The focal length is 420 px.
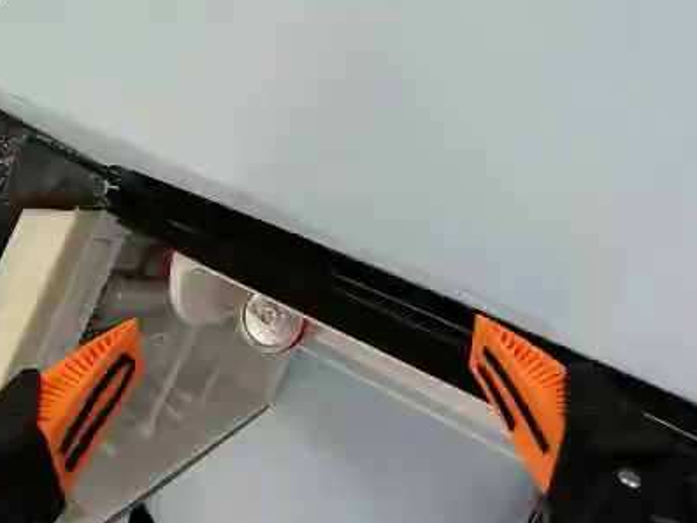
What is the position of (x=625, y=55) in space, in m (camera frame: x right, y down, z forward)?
(0.605, -0.455, 0.950)

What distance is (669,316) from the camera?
91.4 cm

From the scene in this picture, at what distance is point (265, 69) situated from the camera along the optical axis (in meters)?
1.134

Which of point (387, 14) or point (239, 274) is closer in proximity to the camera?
point (239, 274)

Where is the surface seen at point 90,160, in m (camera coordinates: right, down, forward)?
(-0.182, -0.071, 0.273)

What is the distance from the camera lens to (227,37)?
1167 millimetres

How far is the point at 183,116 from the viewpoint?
1.184 metres

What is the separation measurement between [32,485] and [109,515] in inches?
21.43

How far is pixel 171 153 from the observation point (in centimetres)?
118.4

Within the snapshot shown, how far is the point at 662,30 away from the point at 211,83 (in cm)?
111.0

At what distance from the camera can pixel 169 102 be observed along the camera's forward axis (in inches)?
47.16

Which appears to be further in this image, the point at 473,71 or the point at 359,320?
the point at 473,71

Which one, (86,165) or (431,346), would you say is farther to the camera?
(86,165)

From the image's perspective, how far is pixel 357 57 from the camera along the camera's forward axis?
1.077m

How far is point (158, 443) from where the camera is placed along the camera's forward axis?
67.9 cm

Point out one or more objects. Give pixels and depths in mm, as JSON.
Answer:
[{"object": "can", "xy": [269, 323], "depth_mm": 318}]

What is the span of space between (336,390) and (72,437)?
949mm

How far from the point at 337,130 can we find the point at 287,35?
1.075 ft
